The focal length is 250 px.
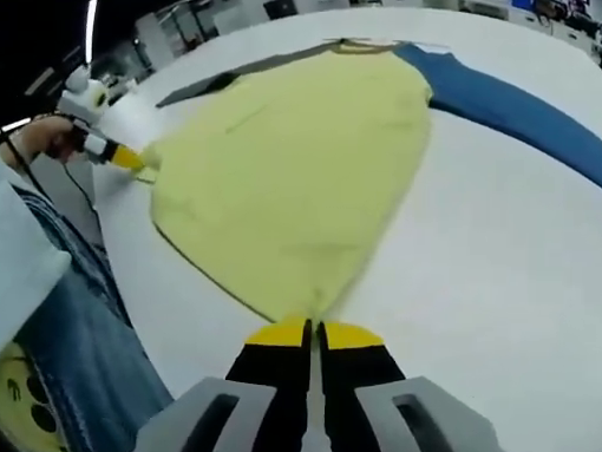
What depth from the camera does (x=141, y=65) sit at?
4327 mm

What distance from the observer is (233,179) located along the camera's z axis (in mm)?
211

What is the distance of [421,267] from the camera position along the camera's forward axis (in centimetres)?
12.3

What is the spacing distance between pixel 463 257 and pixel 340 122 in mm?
162

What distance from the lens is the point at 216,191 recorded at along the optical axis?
20.8 centimetres

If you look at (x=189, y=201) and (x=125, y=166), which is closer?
(x=189, y=201)

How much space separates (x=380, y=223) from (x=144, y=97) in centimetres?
104.4

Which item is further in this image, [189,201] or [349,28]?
[349,28]

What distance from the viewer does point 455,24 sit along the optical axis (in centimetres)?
39.8

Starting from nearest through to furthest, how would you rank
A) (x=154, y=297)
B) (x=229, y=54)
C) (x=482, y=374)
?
(x=482, y=374), (x=154, y=297), (x=229, y=54)

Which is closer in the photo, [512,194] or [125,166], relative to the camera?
[512,194]

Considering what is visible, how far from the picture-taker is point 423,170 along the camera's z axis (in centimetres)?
16.0

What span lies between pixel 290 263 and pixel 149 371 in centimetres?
12.7

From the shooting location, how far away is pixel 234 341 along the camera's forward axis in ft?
0.425

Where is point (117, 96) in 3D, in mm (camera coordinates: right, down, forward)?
(-3954, -2627, 3682)

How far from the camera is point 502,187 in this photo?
0.429 ft

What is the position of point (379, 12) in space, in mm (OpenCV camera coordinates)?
(271, -764, 618)

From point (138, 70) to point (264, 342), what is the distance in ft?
23.049

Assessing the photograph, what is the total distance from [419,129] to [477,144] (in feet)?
0.171

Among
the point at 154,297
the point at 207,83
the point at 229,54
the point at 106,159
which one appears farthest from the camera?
the point at 229,54

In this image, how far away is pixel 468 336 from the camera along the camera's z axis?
9.3 cm

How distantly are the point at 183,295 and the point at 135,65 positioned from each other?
696.4 centimetres

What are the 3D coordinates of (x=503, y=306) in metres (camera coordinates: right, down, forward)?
(0.104, 0.044, 0.093)
